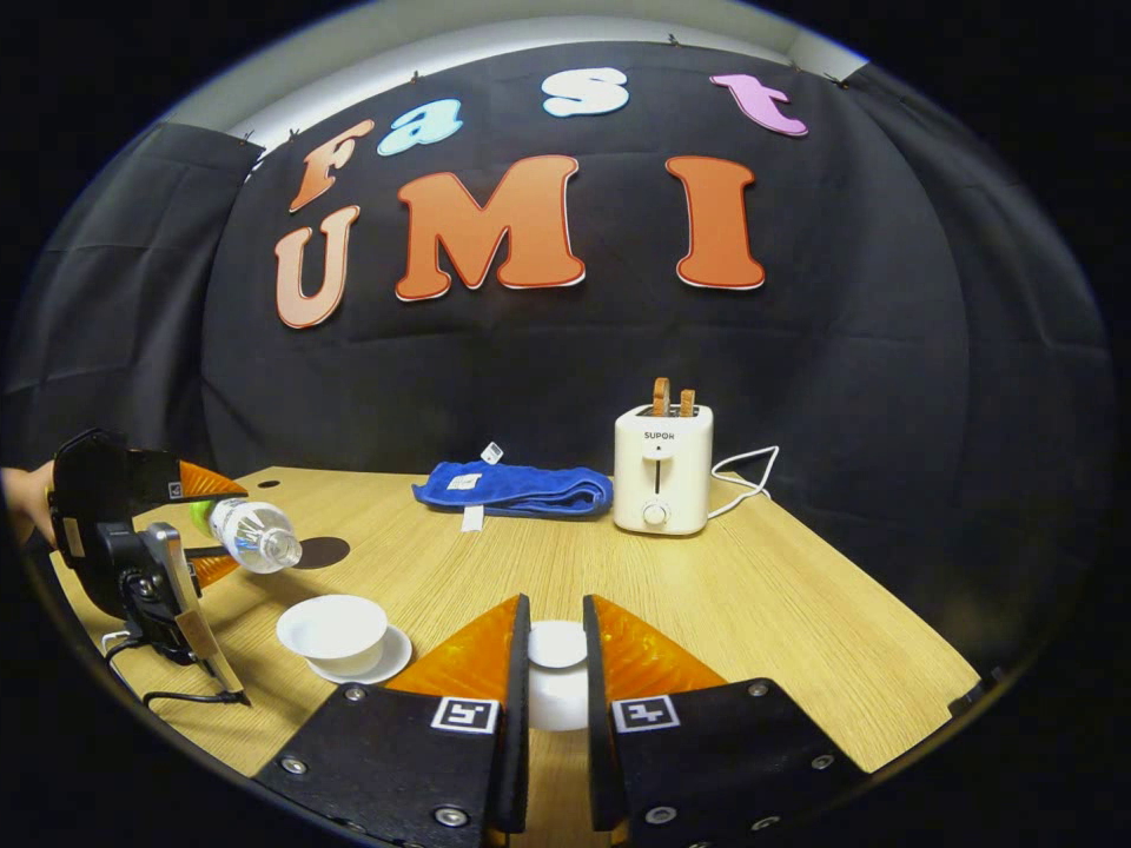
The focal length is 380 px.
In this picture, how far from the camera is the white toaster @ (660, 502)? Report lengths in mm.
About 423mm

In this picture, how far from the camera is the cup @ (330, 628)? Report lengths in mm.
About 188mm

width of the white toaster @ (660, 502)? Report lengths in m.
About 0.117m

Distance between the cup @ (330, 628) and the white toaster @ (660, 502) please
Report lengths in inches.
About 14.4in

